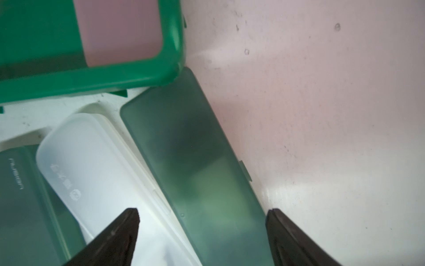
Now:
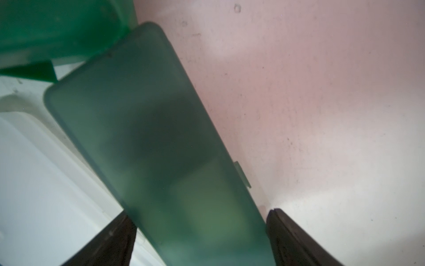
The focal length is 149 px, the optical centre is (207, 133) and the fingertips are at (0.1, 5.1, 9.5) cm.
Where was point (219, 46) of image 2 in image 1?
[232, 76]
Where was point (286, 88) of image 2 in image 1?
[283, 107]
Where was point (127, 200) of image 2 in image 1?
[162, 180]
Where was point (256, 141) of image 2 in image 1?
[258, 146]
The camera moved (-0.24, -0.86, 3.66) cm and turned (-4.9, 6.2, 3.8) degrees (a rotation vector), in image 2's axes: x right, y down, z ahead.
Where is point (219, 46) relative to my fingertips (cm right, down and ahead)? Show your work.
Same point in image 1: (232, 76)
Lens distortion: small
Without the rotation = (232, 76) rotated by (4.9, -6.2, -3.8) degrees = (212, 61)
Disparity in y = 61 - 46 = 15 px
Pixels from centre = 61 - 133 = -72 px
Depth = (focal length · move down - pixels from centre · move ahead) / disparity = (149 · (-0.86) - (-72) · 3.66) / 15 = (-128.14 - (-263.52)) / 15 = 135.38 / 15 = 9.0 cm
Right of the camera ≈ 0.7 cm
Down from the camera ≈ -4.9 cm
Offset = (right, down, depth) - fingertips = (0.7, -4.9, 9.0) - (0.1, 5.1, 9.5) = (0.6, -10.0, -0.5) cm
Is that point where the fingertips would close? no
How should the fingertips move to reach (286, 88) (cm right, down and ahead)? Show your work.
Same point in image 1: (283, 107)
Lens distortion: small
Without the rotation = (283, 107) rotated by (4.9, -6.2, -3.8) degrees = (263, 91)
Disparity in x = 263 - 286 = -23 px
Pixels from centre = 263 - 207 = 56 px
Depth = (focal length · move right - pixels from centre · move ahead) / disparity = (149 · (-0.24) - 56 · 3.66) / (-23) = (-35.76 - 204.96) / (-23) = -240.72 / (-23) = 10.5 cm
Right of the camera ≈ 5.6 cm
Down from the camera ≈ -2.9 cm
Offset = (right, down, depth) - fingertips = (5.6, -2.9, 10.5) - (0.1, 5.1, 9.5) = (5.5, -8.0, 1.0) cm
Is that point where the fingertips would close? no
